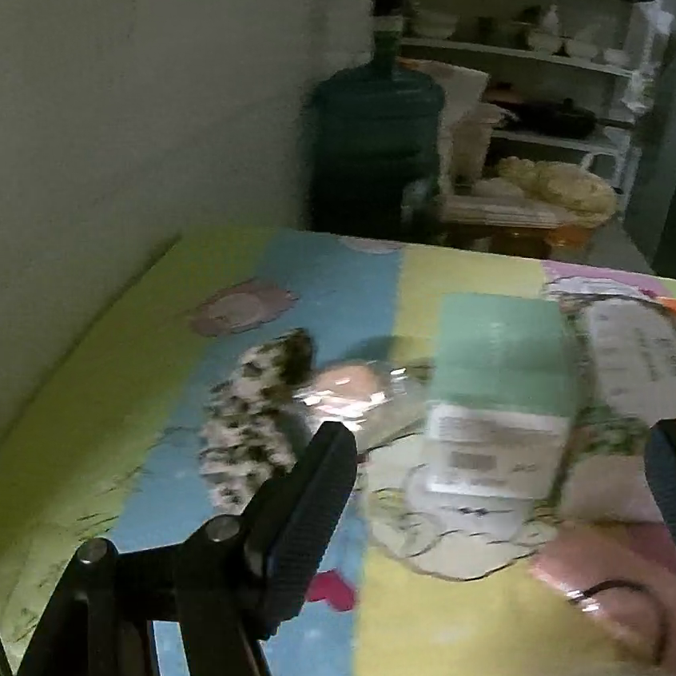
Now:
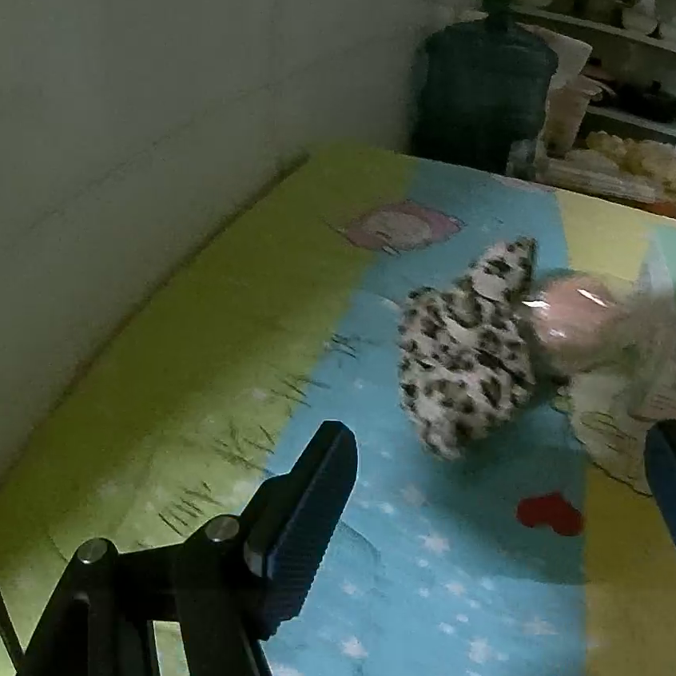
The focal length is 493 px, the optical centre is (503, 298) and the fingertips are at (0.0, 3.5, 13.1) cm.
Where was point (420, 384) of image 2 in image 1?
[210, 475]
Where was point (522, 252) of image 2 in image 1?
[275, 352]
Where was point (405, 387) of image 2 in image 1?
[204, 478]
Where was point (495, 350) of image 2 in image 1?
[260, 444]
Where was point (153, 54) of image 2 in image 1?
[5, 184]
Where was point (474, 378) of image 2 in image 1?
[243, 470]
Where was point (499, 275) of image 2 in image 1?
[254, 376]
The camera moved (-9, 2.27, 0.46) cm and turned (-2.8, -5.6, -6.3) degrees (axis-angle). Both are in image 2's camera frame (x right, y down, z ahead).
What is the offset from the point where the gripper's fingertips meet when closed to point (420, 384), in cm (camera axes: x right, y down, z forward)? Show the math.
In image 1: (210, 475)
Lens distortion: too large to triangulate
Depth by eye ≈ 19.9 cm
Right of the camera ≈ -3.5 cm
Down from the camera ≈ 3.6 cm
From the fingertips = (right, down, depth) − fingertips = (-3.5, 3.6, 19.9) − (0.0, 3.5, 13.1) = (-3.5, 0.1, 6.8) cm
Between the fingers? no
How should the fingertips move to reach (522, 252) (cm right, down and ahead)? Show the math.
In image 1: (275, 352)
Lens distortion: too large to triangulate
Depth by eye ≈ 20.4 cm
Right of the camera = (x − centre x) × depth ÷ focal length = (522 − 503) × 20.4 ÷ 493 = 0.8 cm
Down from the camera = (y − centre y) × depth ÷ focal length = (252 − 298) × 20.4 ÷ 493 = -1.9 cm
From the fingertips = (right, down, depth) − fingertips = (0.8, -1.9, 20.4) − (0.0, 3.5, 13.1) = (0.8, -5.4, 7.3) cm
Between the fingers? no
